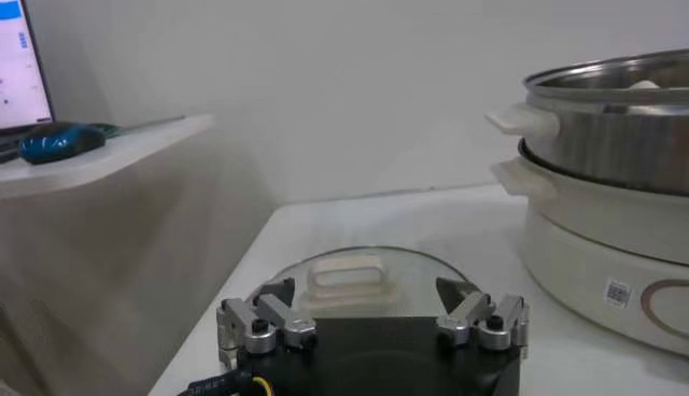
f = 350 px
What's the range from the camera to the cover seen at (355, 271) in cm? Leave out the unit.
37.7
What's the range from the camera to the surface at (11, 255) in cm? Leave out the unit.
86.6
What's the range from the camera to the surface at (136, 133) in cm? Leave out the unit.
50.7
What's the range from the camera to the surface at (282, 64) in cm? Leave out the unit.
63.9
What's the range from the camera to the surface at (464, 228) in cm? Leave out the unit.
54.3
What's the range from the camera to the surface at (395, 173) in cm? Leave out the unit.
69.8
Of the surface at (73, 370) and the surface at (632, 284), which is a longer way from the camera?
surface at (73, 370)
